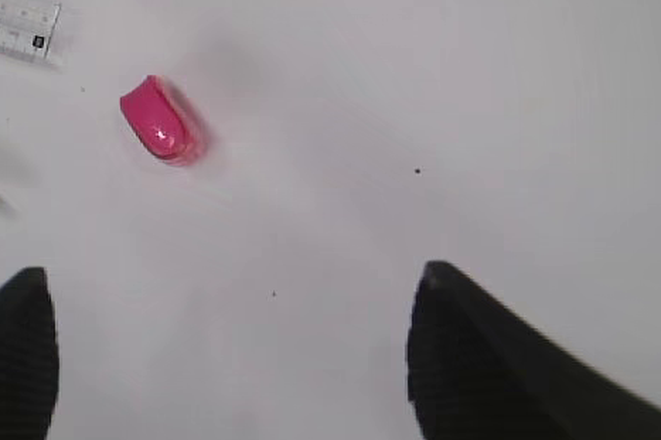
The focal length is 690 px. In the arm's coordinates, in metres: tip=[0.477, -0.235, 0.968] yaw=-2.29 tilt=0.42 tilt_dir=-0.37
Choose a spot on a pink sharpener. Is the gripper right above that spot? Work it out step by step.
Pink sharpener: at (157, 112)
Spot straight below the gripper: (283, 184)
Error right in the picture: about -0.048 m
Error up in the picture: about 0.031 m
Picture right, in the arm's axes = (cos(yaw), sin(yaw)) = (cos(-2.29), sin(-2.29)) = (-0.659, -0.752)
Picture up, in the arm's axes = (-sin(yaw), cos(yaw)) = (0.752, -0.659)
Move = error right * picture right + error up * picture up = -0.048 * (-0.659, -0.752) + 0.031 * (0.752, -0.659) = (0.055, 0.016) m
New position = tip + move = (0.477, -0.235) + (0.055, 0.016) = (0.532, -0.219) m
Distance to move = sqrt(0.055^2 + 0.016^2) = 0.057 m
Lined up (within 0.02 m)? 0.057 >= 0.02, so no
